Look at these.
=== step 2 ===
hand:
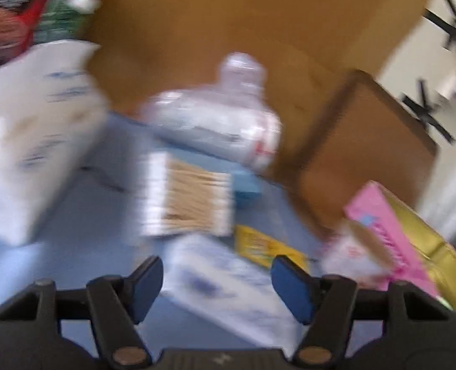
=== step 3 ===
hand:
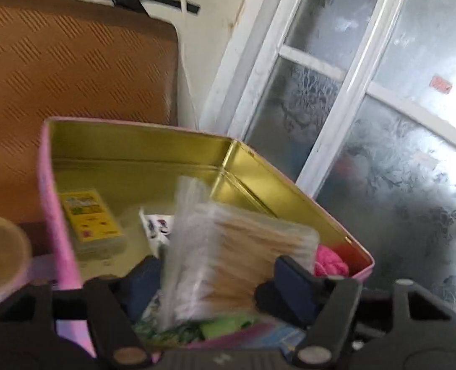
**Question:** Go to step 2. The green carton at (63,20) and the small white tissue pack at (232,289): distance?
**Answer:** 31.3 cm

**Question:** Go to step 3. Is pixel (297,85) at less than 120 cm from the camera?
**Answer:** Yep

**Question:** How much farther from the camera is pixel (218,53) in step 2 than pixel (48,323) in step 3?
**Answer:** 36.8 cm

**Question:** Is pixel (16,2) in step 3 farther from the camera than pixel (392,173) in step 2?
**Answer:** Nope

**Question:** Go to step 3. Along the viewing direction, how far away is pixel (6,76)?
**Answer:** 28.7 cm

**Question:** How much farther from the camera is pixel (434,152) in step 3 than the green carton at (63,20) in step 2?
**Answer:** 13.2 cm

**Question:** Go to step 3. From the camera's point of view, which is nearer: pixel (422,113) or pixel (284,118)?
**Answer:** Pixel (422,113)

